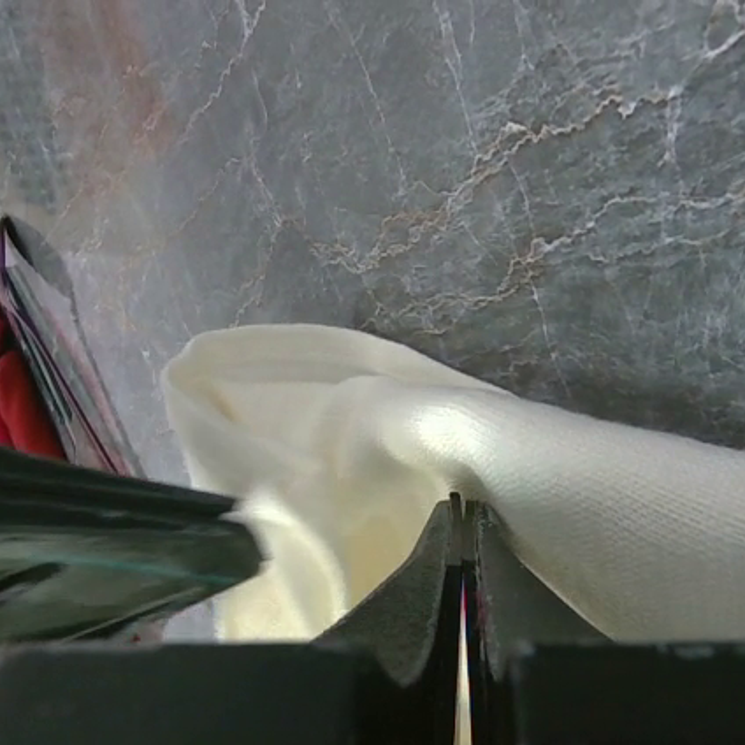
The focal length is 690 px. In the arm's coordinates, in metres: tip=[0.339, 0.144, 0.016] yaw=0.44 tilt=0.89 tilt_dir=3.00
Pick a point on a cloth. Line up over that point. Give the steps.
Cloth: at (672, 536)
Going straight down, the gripper lands at: (487, 507)
Offset right in the image ~ 0.050 m
Offset up in the image ~ 0.021 m (measured in the arm's xy plane; from this camera angle, the point appears below the landing spot)
Image right, in the arm's axes = (cos(yaw), sin(yaw)) = (cos(0.44), sin(0.44)) = (0.905, 0.426)
Image up, in the arm's axes = (-sin(yaw), cos(yaw)) = (-0.426, 0.905)
Move = offset right * image right + offset up * image up = 0.050 * (0.905, 0.426) + 0.021 * (-0.426, 0.905) = (0.036, 0.040) m
Goal = tip + move = (0.339, 0.144) + (0.036, 0.040) = (0.375, 0.184) m
Distance to move = sqrt(0.036**2 + 0.040**2) = 0.054 m
Lined up to begin with (within 0.02 m)? 0.054 >= 0.02, so no
